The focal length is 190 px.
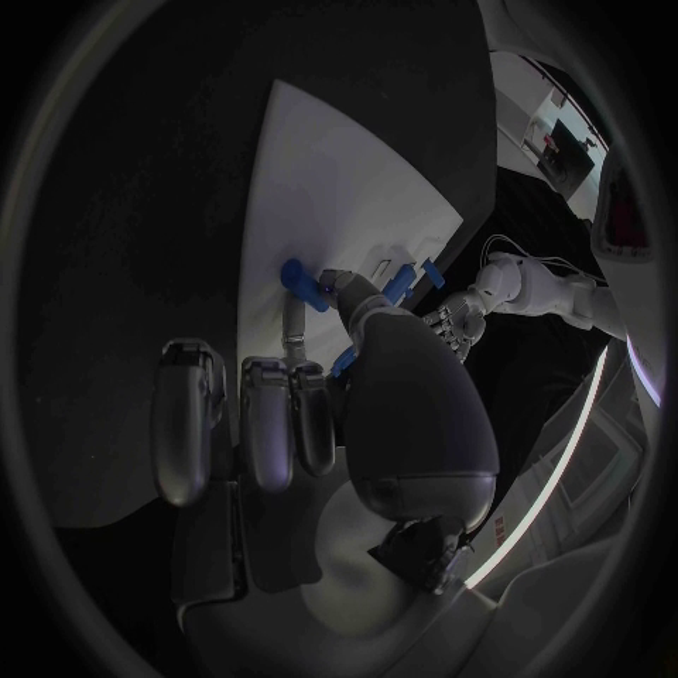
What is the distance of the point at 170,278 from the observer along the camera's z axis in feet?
0.21

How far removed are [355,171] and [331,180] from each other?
15 mm

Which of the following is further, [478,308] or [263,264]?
[478,308]

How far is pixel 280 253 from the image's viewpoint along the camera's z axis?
9.6 centimetres

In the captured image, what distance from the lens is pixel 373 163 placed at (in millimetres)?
87

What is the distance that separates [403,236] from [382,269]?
0.04 m

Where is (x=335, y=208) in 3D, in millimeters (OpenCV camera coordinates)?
(1, -58, 97)

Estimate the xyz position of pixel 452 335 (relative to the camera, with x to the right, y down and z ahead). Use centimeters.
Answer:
(26.9, -0.5, 38.4)

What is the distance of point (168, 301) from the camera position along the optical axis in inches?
2.71

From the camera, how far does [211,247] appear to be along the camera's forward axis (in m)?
0.07

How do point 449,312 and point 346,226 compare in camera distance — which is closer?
point 346,226

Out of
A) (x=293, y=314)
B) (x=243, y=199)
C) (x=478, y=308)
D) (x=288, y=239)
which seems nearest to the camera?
(x=243, y=199)

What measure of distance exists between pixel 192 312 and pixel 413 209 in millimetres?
182

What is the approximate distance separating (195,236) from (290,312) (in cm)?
7.7

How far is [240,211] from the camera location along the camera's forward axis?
0.222 ft

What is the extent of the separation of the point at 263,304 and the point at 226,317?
24mm

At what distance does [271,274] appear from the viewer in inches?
4.07

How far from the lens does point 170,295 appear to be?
6.8 cm

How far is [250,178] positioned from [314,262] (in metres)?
0.07

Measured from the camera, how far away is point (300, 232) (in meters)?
0.09

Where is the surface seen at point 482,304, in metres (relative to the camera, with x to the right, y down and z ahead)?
(0.357, -0.065, 0.374)

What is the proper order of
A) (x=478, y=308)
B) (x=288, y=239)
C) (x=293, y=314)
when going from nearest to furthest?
1. (x=288, y=239)
2. (x=293, y=314)
3. (x=478, y=308)

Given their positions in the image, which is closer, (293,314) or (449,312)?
(293,314)
